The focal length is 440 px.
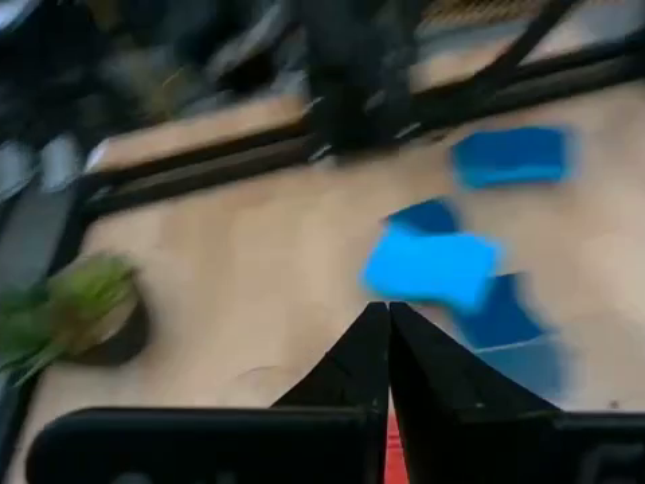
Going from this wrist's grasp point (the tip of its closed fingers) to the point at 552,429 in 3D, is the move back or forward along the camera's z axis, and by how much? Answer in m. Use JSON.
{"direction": "back", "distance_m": 0.072}

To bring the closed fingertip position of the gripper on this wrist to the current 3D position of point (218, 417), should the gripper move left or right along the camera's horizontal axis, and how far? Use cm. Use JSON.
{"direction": "left", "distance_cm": 2.6}

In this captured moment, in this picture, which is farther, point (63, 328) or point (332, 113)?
point (332, 113)

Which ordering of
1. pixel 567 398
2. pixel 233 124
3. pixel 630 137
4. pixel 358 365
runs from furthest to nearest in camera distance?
1. pixel 233 124
2. pixel 630 137
3. pixel 567 398
4. pixel 358 365

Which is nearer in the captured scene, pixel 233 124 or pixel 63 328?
pixel 63 328

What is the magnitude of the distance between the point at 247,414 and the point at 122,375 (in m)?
0.409

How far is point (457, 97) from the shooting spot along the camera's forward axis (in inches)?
20.20

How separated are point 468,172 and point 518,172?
5.1 centimetres

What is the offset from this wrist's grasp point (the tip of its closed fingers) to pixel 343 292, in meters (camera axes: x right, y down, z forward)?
(0.003, 0.026, 0.289)

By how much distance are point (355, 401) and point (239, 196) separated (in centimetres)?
47.2

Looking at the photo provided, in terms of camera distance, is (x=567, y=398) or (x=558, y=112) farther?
(x=558, y=112)

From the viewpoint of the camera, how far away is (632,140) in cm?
43.9

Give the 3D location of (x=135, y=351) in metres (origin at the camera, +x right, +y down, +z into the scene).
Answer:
(-0.167, 0.098, 0.398)

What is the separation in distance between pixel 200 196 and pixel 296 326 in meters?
0.229

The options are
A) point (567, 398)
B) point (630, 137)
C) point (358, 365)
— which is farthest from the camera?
point (630, 137)

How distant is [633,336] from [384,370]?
33.5 centimetres

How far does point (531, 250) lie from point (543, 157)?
10.5 cm

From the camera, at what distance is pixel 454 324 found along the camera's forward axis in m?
0.348

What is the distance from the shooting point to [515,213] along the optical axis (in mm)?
412

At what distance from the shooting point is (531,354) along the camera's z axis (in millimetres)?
319

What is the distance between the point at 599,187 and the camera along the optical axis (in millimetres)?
408

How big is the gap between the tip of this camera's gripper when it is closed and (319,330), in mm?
276

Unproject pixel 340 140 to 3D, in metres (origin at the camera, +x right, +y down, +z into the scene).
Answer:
(0.022, -0.119, 0.513)

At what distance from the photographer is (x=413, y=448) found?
0.262 feet

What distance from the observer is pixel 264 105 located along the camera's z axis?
59.9 centimetres

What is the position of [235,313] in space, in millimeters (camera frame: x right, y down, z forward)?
(-80, 67, 409)

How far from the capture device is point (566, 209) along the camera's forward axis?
401 mm
